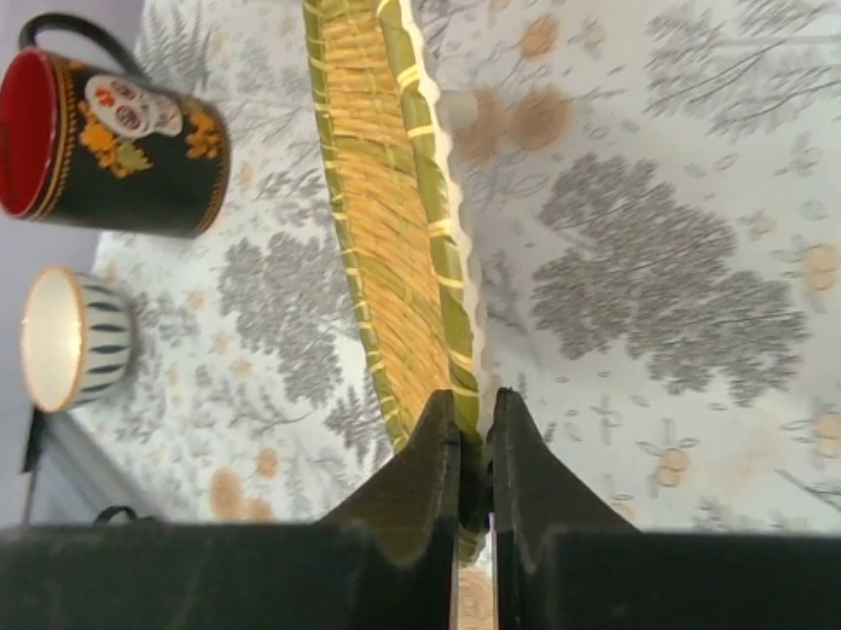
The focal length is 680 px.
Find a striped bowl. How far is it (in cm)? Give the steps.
Pixel: (77, 322)
Edge pixels: (76, 272), (76, 405)
Size in the image = 405 − 272 = 133 px
Physical size ≈ 10.0 cm
Depth = focal length × physical size / size in the image = 680 × 10.0 / 133 = 51.1 cm
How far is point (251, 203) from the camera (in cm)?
45.3
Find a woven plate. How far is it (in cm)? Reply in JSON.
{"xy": [395, 196], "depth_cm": 19.3}
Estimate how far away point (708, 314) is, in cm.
26.9
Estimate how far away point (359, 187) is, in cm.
22.1
